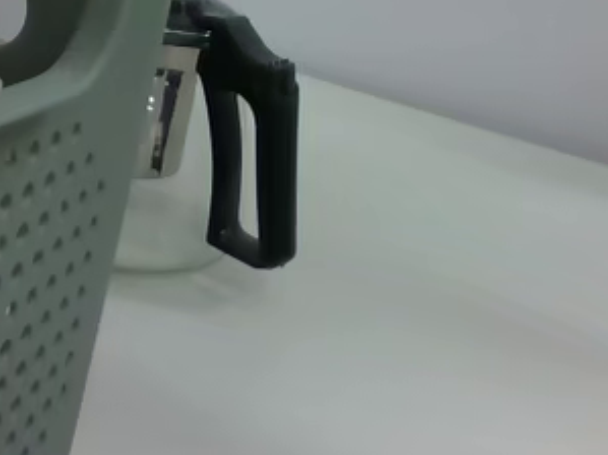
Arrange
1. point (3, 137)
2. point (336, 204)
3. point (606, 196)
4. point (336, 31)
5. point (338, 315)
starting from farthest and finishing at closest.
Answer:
point (336, 31), point (606, 196), point (336, 204), point (338, 315), point (3, 137)

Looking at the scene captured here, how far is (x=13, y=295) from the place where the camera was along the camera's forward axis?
285 mm

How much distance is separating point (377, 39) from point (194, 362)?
514 mm

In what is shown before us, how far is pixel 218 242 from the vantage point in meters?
0.56

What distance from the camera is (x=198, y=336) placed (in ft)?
1.72

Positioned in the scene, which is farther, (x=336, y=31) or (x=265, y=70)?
(x=336, y=31)

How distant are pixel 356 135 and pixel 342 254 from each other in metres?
0.23

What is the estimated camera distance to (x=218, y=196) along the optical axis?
56.1 cm

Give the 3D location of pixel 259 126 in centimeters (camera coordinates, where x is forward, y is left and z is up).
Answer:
(53.4, 1.9, 4.4)

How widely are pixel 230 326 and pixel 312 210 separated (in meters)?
0.17

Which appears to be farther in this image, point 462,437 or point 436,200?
point 436,200

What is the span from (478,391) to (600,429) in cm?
5.0

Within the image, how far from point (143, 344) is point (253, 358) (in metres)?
0.05

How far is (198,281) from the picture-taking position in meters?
0.57

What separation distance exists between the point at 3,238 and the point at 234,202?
0.966 feet

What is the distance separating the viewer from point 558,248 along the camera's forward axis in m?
0.73

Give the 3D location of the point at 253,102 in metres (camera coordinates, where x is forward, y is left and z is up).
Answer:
(0.528, 0.022, 0.054)

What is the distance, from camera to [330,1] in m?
0.96

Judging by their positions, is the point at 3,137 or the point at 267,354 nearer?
the point at 3,137

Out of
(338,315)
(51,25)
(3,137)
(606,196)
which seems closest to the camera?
(3,137)

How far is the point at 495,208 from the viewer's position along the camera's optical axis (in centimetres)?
77.0

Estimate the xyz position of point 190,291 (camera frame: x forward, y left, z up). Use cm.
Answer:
(56.3, 5.2, -2.9)

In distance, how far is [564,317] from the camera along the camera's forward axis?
0.64 m
